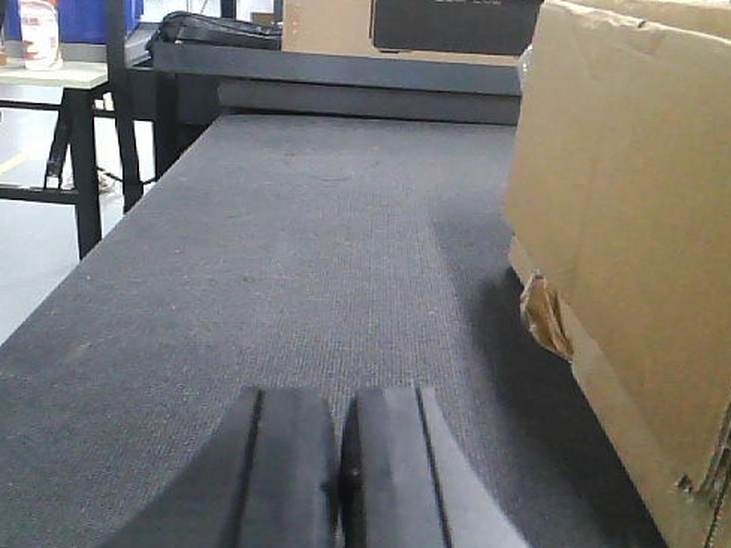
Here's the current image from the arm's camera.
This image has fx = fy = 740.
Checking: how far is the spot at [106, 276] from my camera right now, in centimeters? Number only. 50.3
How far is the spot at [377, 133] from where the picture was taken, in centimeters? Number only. 94.0
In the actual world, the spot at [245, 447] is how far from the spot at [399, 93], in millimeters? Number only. 948
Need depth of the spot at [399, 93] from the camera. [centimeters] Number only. 99.6
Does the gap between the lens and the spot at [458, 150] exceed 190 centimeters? No
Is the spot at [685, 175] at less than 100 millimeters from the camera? No
